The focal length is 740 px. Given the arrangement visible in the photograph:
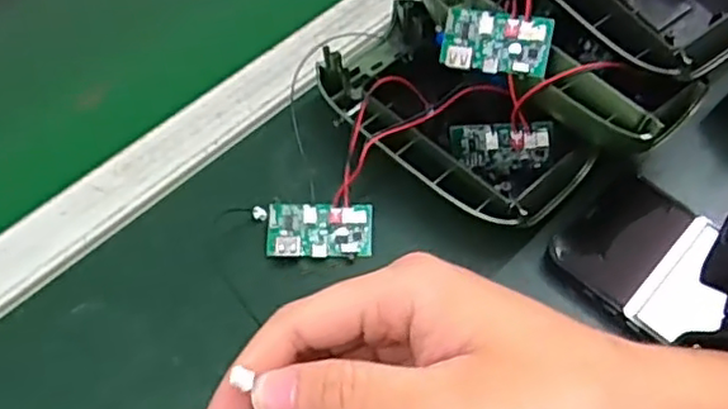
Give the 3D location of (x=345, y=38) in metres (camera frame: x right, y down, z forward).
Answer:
(-0.011, -0.109, 0.490)

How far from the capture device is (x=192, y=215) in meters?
0.415

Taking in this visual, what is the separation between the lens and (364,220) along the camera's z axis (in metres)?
0.401

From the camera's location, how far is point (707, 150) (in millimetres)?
430

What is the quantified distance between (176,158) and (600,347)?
0.950 ft

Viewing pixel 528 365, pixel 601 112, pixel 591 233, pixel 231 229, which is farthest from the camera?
pixel 591 233

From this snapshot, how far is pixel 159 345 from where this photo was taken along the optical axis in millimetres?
379

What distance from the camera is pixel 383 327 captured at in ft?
0.773

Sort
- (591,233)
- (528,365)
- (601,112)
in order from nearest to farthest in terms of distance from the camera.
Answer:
(528,365)
(601,112)
(591,233)

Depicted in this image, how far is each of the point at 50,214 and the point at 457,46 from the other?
0.241 metres

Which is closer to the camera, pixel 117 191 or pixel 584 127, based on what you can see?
pixel 584 127

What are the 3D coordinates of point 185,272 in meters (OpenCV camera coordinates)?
(-0.093, 0.036, 0.400)

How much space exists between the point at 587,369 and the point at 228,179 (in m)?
0.262

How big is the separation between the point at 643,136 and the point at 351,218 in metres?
0.157

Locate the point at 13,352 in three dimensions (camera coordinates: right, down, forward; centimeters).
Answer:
(-16.8, 7.2, 37.5)

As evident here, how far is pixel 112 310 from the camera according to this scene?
389 millimetres

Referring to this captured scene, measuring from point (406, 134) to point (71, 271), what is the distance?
0.190 m

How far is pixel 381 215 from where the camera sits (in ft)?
1.349

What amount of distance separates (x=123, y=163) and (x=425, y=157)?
0.176 m

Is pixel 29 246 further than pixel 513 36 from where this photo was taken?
Yes

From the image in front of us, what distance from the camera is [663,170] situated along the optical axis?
1.396 feet

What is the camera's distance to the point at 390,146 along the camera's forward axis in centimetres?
40.5

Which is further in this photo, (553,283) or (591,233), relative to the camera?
(591,233)
